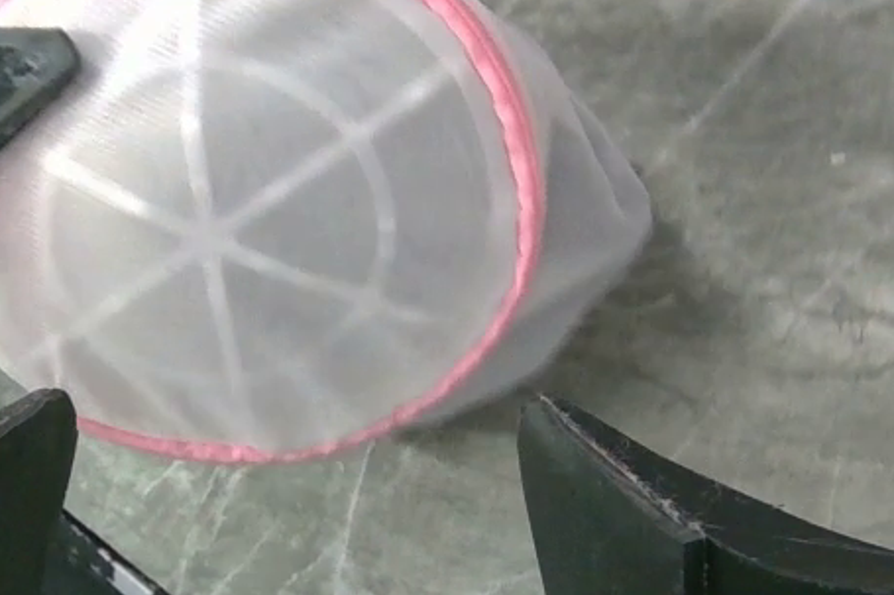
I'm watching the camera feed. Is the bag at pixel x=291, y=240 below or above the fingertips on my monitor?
above
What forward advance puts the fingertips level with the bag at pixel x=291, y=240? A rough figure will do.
about 6 centimetres
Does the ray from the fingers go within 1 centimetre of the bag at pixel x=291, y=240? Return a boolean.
false
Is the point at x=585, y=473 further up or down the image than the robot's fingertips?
down
